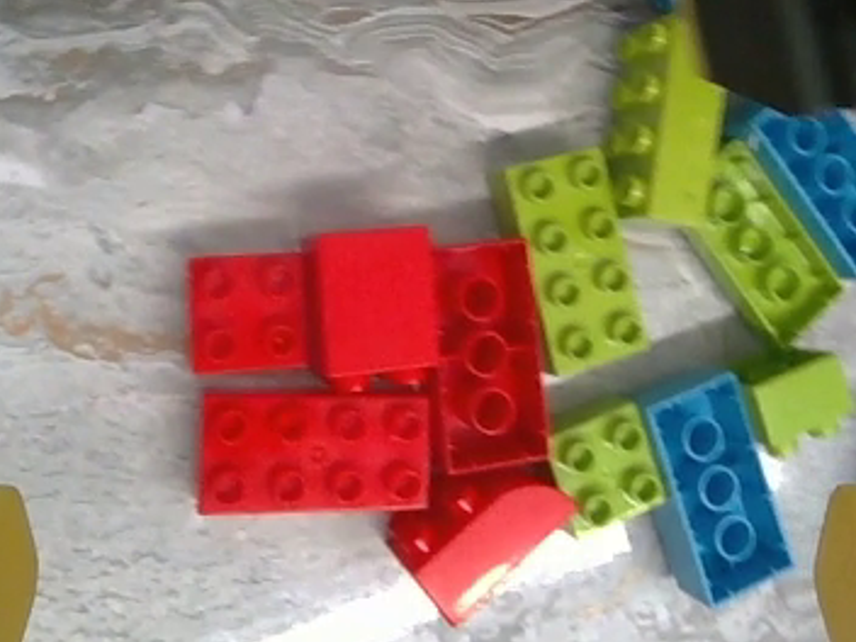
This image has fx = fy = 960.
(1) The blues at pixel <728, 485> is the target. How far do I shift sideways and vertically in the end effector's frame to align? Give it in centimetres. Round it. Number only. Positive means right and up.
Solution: [9, -14]
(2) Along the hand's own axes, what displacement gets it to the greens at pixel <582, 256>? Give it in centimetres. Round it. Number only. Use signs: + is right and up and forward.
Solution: [5, -7, 18]
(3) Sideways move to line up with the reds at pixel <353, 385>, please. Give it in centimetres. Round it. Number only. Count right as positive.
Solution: -2
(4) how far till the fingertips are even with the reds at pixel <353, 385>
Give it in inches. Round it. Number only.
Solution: 6
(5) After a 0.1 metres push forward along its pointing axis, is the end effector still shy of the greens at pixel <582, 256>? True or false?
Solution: true
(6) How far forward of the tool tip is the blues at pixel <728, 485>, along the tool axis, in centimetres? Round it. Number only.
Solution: 16
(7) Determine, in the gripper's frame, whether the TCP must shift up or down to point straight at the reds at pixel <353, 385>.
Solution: down
